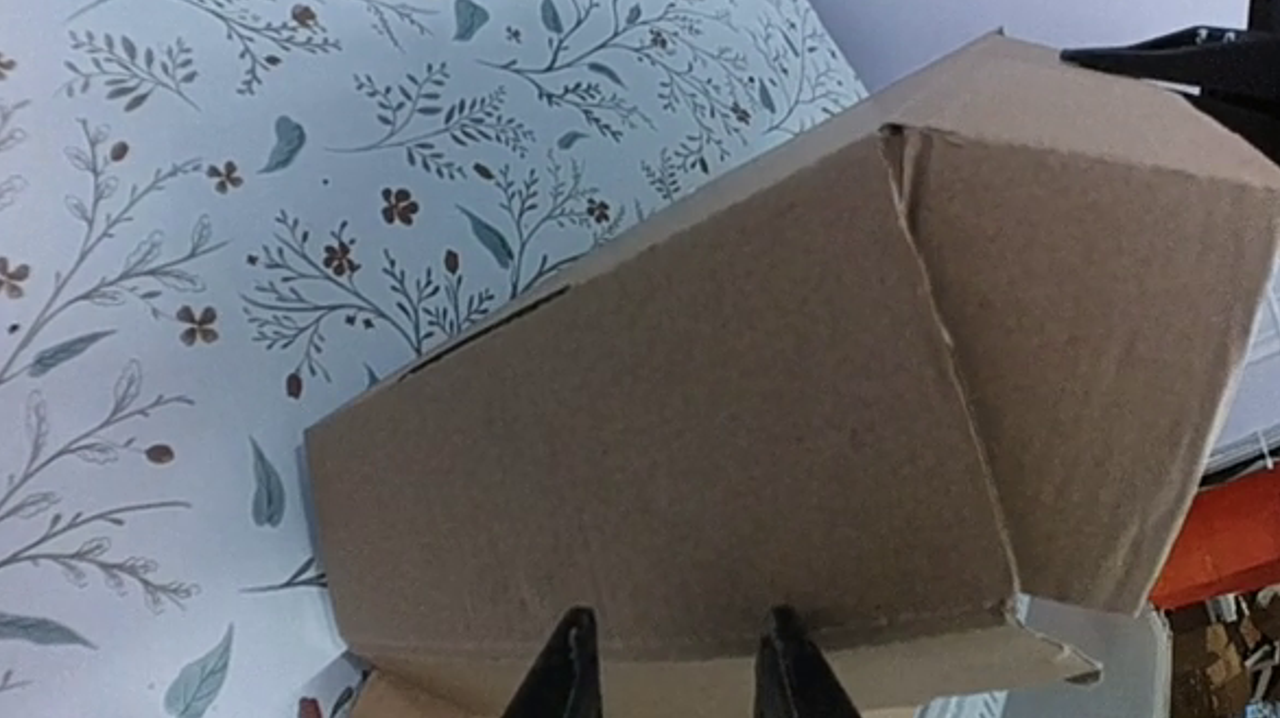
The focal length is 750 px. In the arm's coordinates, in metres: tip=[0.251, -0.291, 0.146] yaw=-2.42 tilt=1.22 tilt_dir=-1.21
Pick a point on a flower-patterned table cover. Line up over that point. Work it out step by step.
Flower-patterned table cover: at (368, 27)
Spot straight below the gripper: (330, 659)
Error right in the image ≈ -0.052 m (measured parallel to the ground, though from here the point appears right of the landing spot)
Error up in the image ≈ 0.241 m
Image right, in the arm's axes = (cos(yaw), sin(yaw)) = (cos(-2.42), sin(-2.42)) = (-0.751, -0.661)
Image up, in the arm's axes = (-sin(yaw), cos(yaw)) = (0.661, -0.751)
Move = error right × image right + error up × image up = -0.052 × (-0.751, -0.661) + 0.241 × (0.661, -0.751) = (0.198, -0.147) m
New position = tip + move = (0.251, -0.291) + (0.198, -0.147) = (0.449, -0.438) m
Length of the move = √(0.198² + (-0.147)²) = 0.247 m
Lined up already (within 0.02 m)? 0.247 ≥ 0.02, so no
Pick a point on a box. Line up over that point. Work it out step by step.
Box: at (896, 383)
Spot straight below the gripper: (330, 659)
Error right in the image ≈ 0.003 m
Error up in the image ≈ 0.028 m
Image right, in the arm's axes = (cos(yaw), sin(yaw)) = (cos(-2.42), sin(-2.42)) = (-0.751, -0.661)
Image up, in the arm's axes = (-sin(yaw), cos(yaw)) = (0.661, -0.751)
Move = error right × image right + error up × image up = 0.003 × (-0.751, -0.661) + 0.028 × (0.661, -0.751) = (0.016, -0.023) m
New position = tip + move = (0.251, -0.291) + (0.016, -0.023) = (0.267, -0.314) m
Length of the move = √(0.016² + (-0.023)²) = 0.028 m
Lined up already (within 0.02 m)? 0.028 ≥ 0.02, so no
